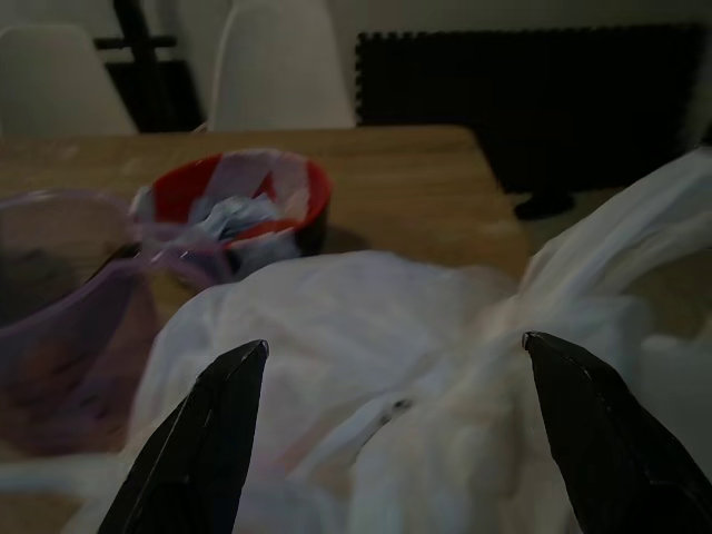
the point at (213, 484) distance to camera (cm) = 7.8
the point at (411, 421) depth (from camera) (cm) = 14.6
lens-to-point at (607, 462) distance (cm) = 7.6
